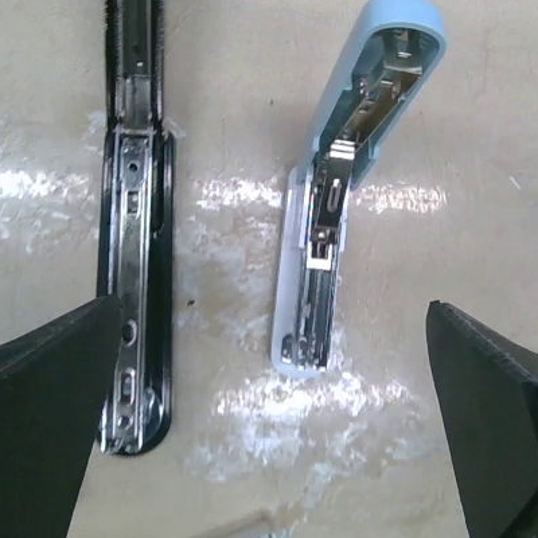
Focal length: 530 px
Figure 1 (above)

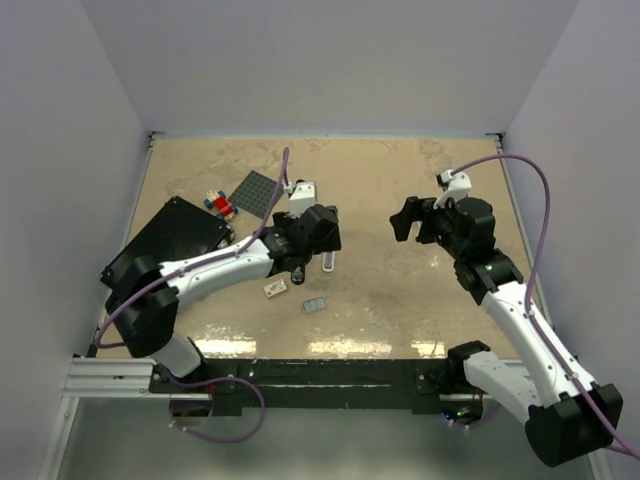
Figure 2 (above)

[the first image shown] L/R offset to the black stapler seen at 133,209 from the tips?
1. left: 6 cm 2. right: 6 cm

1

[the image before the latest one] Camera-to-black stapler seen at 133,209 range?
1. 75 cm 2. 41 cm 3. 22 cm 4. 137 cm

3

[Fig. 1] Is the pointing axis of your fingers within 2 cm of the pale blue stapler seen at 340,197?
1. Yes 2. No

2

